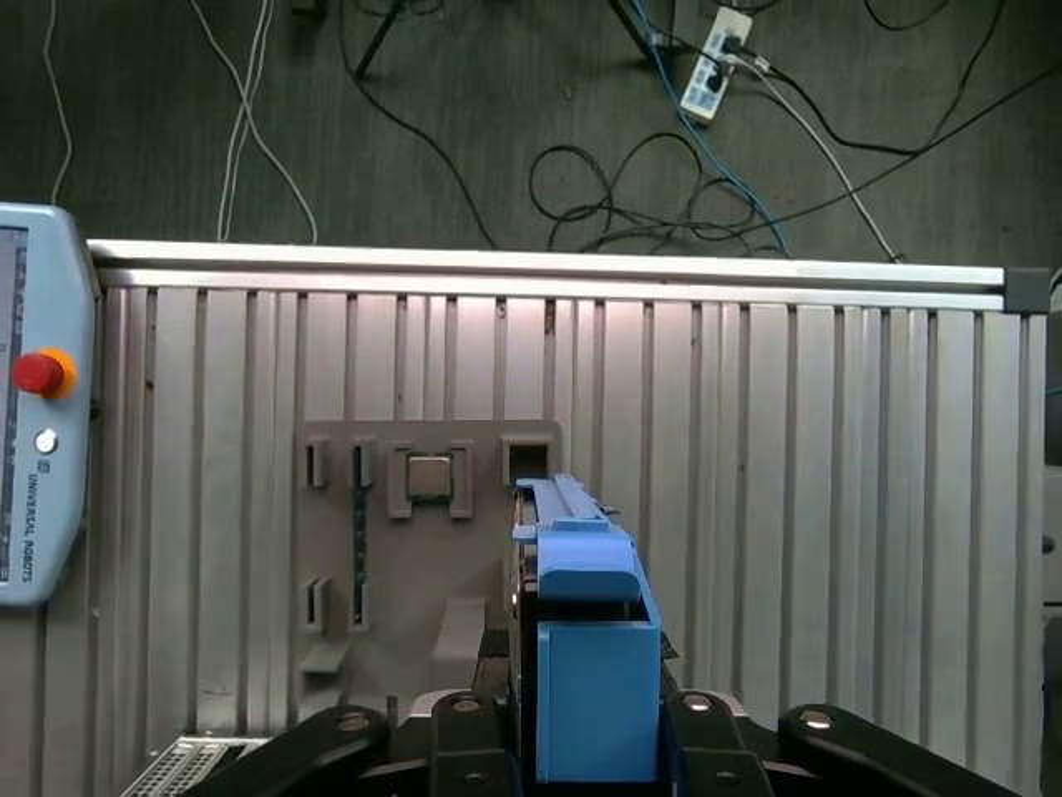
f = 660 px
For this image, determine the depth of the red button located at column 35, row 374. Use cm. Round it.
46 cm
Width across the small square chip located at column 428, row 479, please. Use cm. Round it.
3 cm
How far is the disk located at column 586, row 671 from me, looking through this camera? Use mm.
110 mm
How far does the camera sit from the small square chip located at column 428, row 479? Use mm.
510 mm
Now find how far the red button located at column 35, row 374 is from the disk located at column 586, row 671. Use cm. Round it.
50 cm
